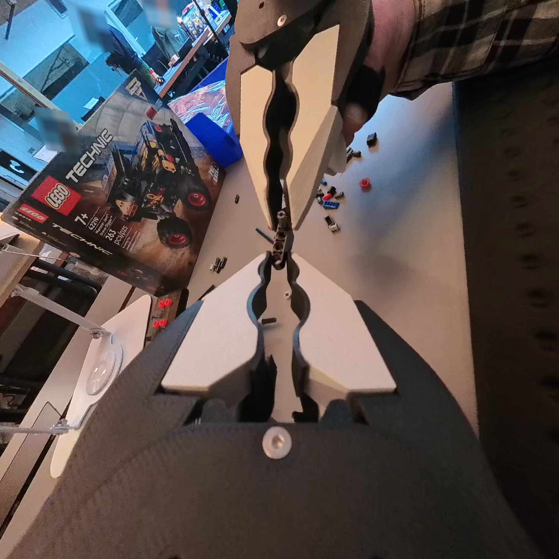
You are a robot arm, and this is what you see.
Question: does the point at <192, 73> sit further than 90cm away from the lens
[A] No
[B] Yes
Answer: [B] Yes

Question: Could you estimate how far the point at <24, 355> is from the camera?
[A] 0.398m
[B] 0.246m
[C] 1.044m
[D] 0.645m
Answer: [C] 1.044m

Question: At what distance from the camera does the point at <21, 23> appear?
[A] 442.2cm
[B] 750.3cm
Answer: [A] 442.2cm

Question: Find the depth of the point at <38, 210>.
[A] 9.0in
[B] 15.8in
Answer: [A] 9.0in

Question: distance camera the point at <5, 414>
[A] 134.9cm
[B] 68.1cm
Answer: [A] 134.9cm

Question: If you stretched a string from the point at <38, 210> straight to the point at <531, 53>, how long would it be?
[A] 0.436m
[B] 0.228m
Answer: [A] 0.436m

